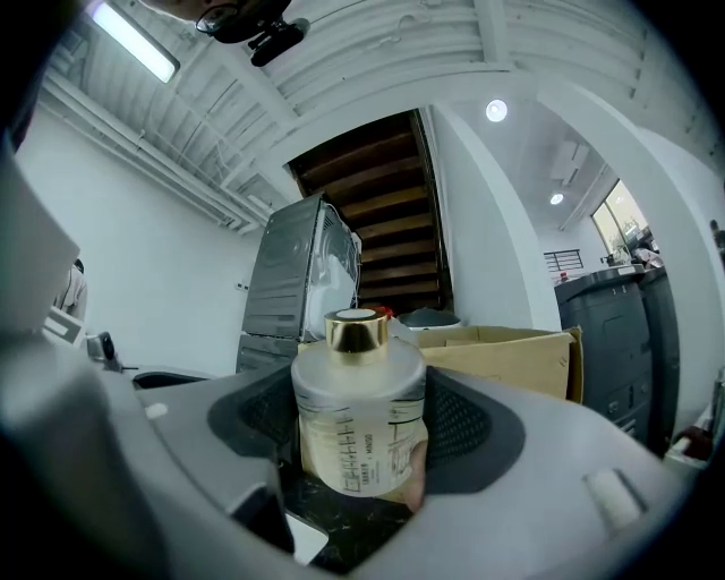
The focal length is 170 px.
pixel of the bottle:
360,423
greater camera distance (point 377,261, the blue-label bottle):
not in view
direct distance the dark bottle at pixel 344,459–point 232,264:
not in frame
